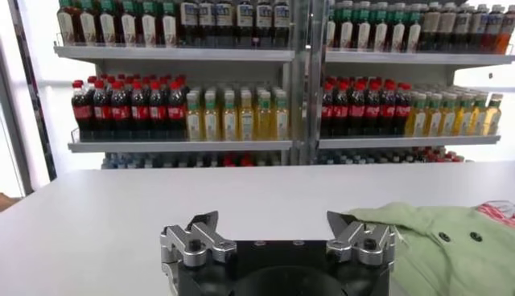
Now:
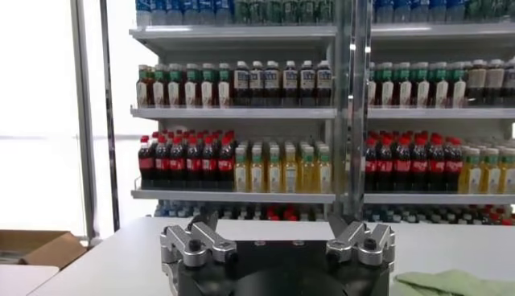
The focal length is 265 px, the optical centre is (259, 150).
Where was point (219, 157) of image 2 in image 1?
[169, 104]
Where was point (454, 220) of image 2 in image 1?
[398, 162]
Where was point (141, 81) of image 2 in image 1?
[63, 11]
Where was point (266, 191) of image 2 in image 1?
[222, 139]
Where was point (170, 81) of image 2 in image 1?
[103, 13]
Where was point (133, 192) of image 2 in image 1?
[70, 146]
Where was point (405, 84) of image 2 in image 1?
[363, 26]
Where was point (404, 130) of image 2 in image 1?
[360, 76]
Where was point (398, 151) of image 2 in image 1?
[354, 97]
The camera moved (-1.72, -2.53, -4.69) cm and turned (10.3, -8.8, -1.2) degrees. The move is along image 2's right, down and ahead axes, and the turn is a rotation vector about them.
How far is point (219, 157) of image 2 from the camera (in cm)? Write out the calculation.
Same point in image 1: (169, 104)
Lens distortion: small
Corrected for the turn = (169, 104) rotated by (-10.3, 8.8, 1.2) degrees = (214, 152)
Parallax in x = 214 - 219 = -5 px, too small to triangulate
Depth by eye: about 116.4 cm
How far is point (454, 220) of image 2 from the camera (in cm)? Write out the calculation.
Same point in image 1: (398, 162)
Lens distortion: small
Corrected for the turn = (398, 162) rotated by (-10.3, 8.8, 1.2) degrees = (459, 218)
Parallax in x = 459 - 454 = 5 px, too small to triangulate
Depth by eye: about 122.2 cm
